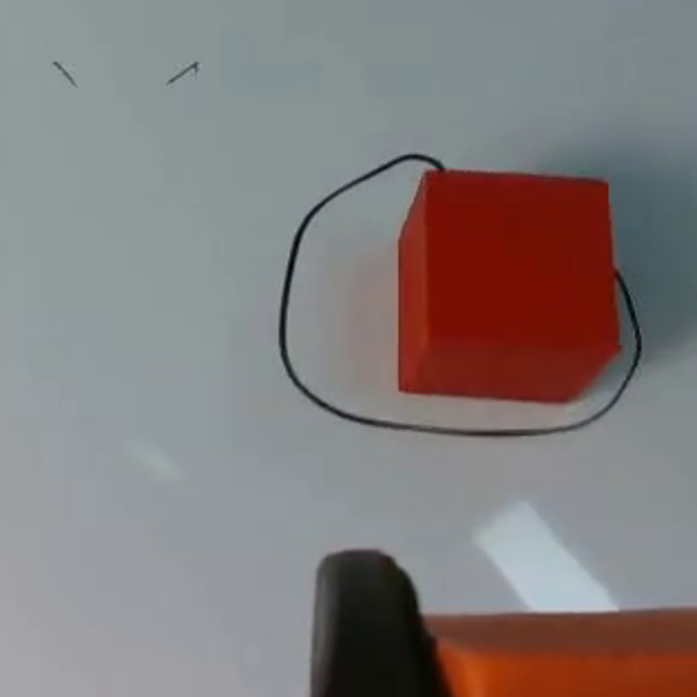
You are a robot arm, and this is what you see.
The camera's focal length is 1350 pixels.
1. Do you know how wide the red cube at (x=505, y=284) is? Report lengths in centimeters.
About 6.4 centimeters.
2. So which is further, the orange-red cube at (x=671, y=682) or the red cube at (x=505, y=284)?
The red cube.
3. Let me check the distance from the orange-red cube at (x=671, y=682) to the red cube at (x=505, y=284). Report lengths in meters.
About 0.273 meters.
